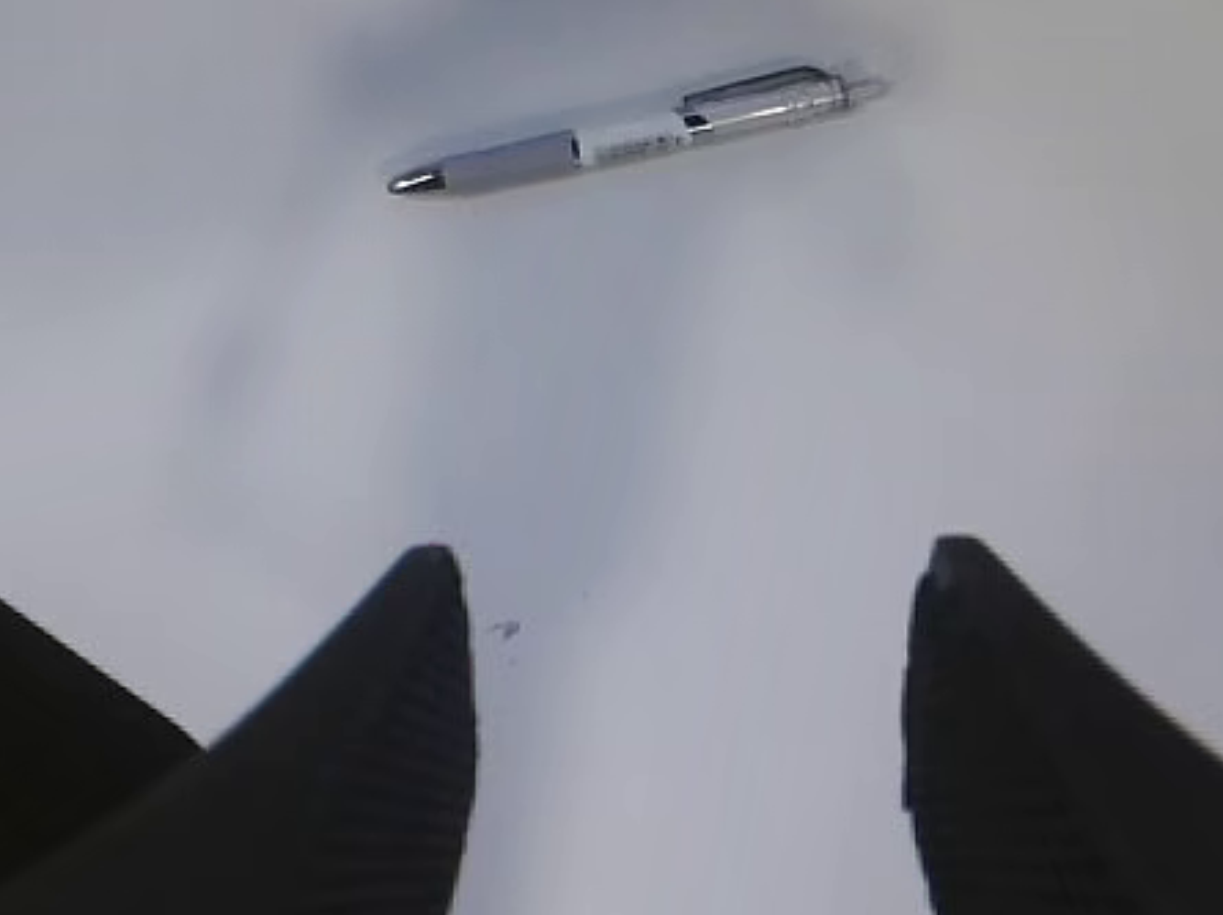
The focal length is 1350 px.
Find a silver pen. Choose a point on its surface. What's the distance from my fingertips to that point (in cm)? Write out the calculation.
Where the fingertips would meet: pixel (685, 579), depth ≈ 12.1 cm
Silver pen: pixel (787, 100), depth ≈ 40.1 cm
Ahead = object depth - fingertip depth = 40.1 - 12.1 = 28.0 cm
Right of the fingertips ≈ 2.8 cm
Down from the fingertips ≈ -8.4 cm
Distance = √(ahead² + right² + down²) = √(28.0² + 2.8² + (-8.4)²) = 29.4 cm
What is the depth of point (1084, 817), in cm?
7.6
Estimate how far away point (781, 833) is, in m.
0.386
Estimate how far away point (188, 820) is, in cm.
7.7
